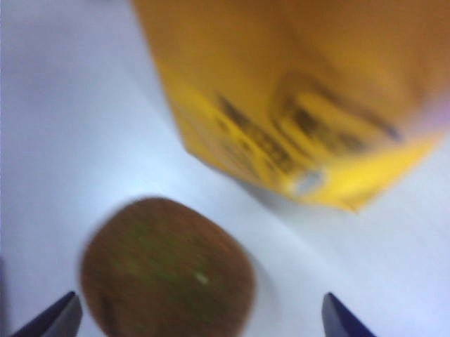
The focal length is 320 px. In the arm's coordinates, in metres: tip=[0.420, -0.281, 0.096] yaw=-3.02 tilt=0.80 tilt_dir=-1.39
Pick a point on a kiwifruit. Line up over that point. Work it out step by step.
Kiwifruit: pixel (167, 270)
Going straight down, the gripper lands at: (209, 291)
Error right in the image ≈ -0.014 m
Error up in the image ≈ 0.007 m
Image right, in the arm's axes = (cos(yaw), sin(yaw)) = (cos(-3.02), sin(-3.02)) = (-0.993, -0.121)
Image up, in the arm's axes = (-sin(yaw), cos(yaw)) = (0.121, -0.993)
Move = error right * image right + error up * image up = -0.014 * (-0.993, -0.121) + 0.007 * (0.121, -0.993) = (0.015, -0.005) m
Target = tip + move = (0.420, -0.281) + (0.015, -0.005) = (0.435, -0.286) m
Distance to move = sqrt(0.015^2 + (-0.005)^2) = 0.016 m
Lined up before the move (within 0.02 m)? 0.016 < 0.02, so yes
